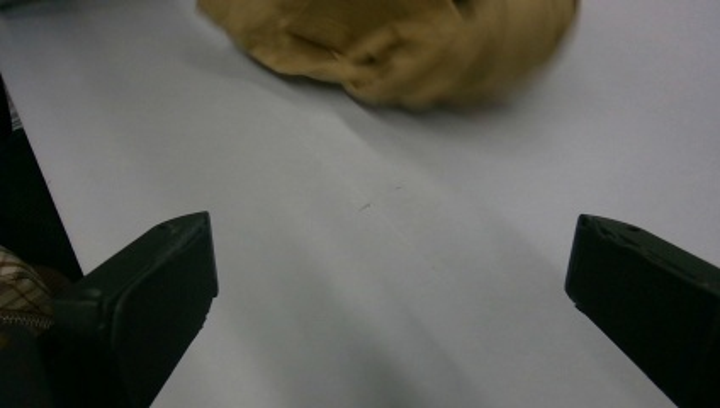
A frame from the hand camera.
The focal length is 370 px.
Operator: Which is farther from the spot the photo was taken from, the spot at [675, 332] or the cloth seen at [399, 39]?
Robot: the cloth seen at [399, 39]
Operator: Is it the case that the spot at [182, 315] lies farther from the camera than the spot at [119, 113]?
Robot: no
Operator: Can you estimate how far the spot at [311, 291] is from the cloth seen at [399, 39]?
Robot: ~13.5 centimetres
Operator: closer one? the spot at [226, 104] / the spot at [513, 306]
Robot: the spot at [513, 306]
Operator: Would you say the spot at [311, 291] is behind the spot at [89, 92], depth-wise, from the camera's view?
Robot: no
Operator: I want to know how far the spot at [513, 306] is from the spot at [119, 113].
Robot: ~25.0 centimetres
